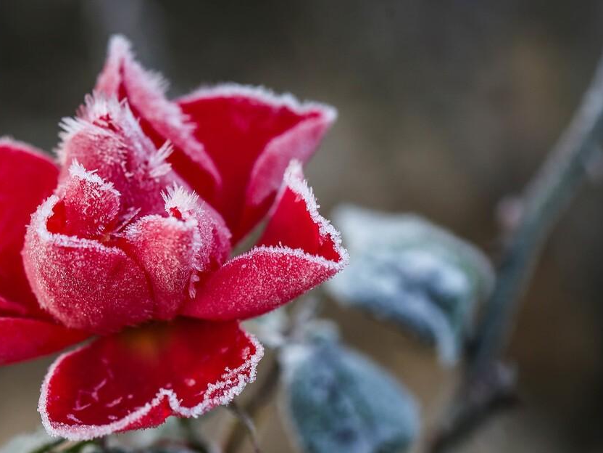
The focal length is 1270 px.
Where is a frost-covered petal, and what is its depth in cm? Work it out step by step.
Pixel: (147, 376)
Opposite edges: (40, 406), (260, 346)
Size in pixels = sqrt((260 - 40)**2 + (406 - 346)**2) = 228 px
Actual size ~ 3.2 cm
Distance = focal length * actual size / size in pixels = 1270 * 3.2 / 228 = 17.8 cm
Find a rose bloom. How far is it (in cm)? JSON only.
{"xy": [118, 250], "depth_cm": 16.7}
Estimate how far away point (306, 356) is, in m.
0.232
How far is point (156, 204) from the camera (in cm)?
17.9
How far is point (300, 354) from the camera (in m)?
0.231
